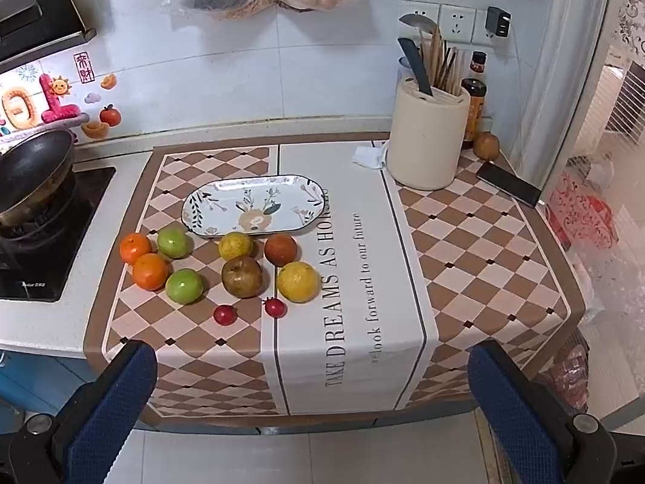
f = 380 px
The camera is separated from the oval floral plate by 737 mm.
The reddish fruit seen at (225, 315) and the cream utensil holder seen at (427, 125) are 489 mm apart.
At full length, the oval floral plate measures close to 283 mm.
